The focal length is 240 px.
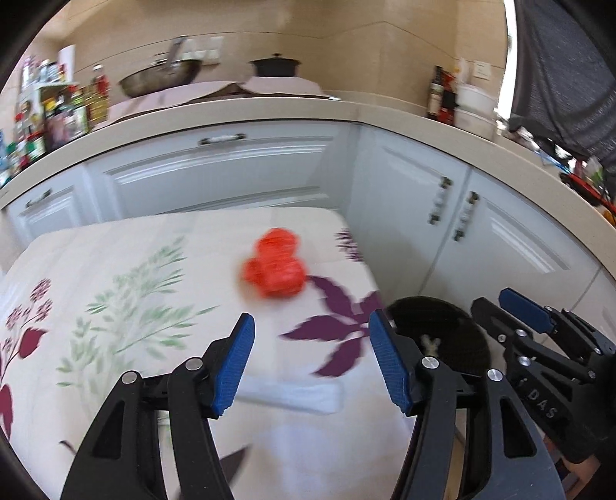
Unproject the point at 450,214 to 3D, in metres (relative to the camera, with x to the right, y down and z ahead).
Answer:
(0.310, -0.097, 0.457)

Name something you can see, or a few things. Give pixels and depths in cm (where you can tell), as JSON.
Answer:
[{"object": "black pot", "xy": [274, 65], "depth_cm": 61.9}, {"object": "wok", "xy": [160, 79]}, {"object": "flat white wrapper", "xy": [293, 394], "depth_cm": 15.6}, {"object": "beige counter", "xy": [231, 115], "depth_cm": 47.0}, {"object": "black bin", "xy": [439, 339], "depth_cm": 48.9}]

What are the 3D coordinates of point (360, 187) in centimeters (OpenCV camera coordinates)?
(16.1, -23.2, 73.8)

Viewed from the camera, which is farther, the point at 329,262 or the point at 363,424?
the point at 329,262

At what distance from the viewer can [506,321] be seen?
104 mm

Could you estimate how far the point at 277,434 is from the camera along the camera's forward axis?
130mm

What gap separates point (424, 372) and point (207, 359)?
0.079 meters

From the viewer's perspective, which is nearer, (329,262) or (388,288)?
(329,262)

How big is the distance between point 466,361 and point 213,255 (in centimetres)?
53.9

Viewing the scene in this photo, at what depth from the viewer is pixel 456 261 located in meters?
0.472

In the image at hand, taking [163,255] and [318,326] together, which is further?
[163,255]

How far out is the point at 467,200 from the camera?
0.385 meters

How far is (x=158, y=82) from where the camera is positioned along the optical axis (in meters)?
0.447

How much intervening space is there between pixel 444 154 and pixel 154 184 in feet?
2.300

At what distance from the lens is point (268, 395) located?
153 millimetres

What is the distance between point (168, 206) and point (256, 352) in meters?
0.543

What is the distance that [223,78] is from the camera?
0.773 meters

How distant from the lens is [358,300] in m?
0.234
